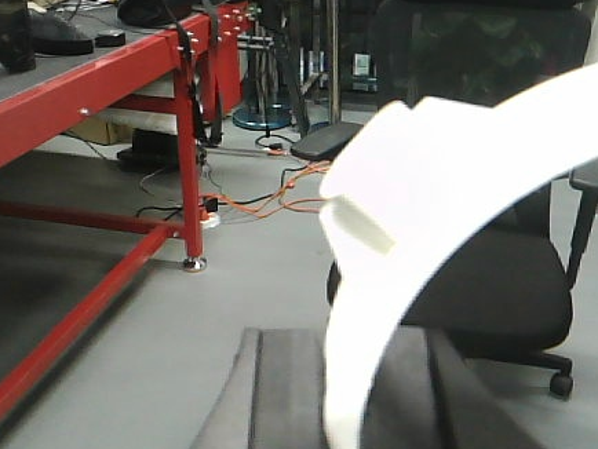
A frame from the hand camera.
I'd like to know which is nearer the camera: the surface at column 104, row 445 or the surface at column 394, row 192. surface at column 394, row 192
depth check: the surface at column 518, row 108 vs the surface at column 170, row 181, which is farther surface at column 170, row 181
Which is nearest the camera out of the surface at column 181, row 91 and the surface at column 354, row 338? surface at column 354, row 338
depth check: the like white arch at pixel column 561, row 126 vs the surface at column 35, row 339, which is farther surface at column 35, row 339
